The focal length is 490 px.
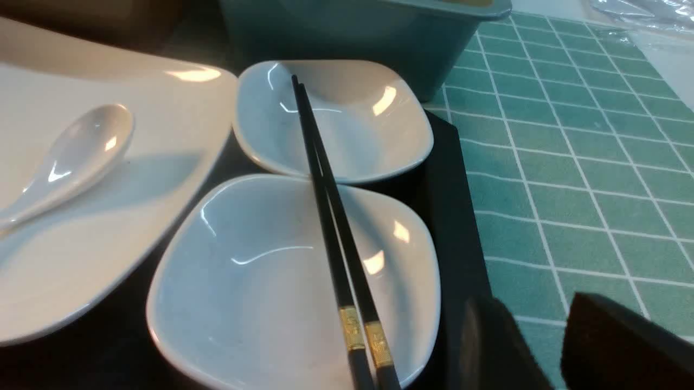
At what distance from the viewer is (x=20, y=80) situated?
33.2 cm

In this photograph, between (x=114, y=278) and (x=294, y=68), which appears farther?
(x=294, y=68)

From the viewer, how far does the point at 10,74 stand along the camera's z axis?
33.5 centimetres

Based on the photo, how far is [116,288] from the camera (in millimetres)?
235

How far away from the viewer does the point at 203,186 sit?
0.927 feet

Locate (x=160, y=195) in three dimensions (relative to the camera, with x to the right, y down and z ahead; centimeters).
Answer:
(-11.1, -0.5, 27.9)

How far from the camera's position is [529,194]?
1.129ft

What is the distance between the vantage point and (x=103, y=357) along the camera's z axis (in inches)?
8.30

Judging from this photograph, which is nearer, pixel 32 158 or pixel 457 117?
pixel 32 158

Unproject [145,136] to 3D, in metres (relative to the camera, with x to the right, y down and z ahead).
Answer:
(-0.134, -0.043, 0.313)

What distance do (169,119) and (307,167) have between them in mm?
100

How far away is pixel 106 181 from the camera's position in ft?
0.92

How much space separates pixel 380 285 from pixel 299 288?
42 mm

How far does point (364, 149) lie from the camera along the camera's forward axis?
0.34m

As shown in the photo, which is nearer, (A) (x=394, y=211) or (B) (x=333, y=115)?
(A) (x=394, y=211)

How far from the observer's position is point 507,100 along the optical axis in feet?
1.42

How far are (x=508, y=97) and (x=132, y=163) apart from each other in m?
0.31

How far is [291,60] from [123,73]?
0.12 meters

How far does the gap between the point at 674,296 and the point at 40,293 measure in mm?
340

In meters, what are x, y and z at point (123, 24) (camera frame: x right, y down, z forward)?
(-0.166, -0.128, 0.351)

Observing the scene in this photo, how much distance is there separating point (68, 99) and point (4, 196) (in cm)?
9.2
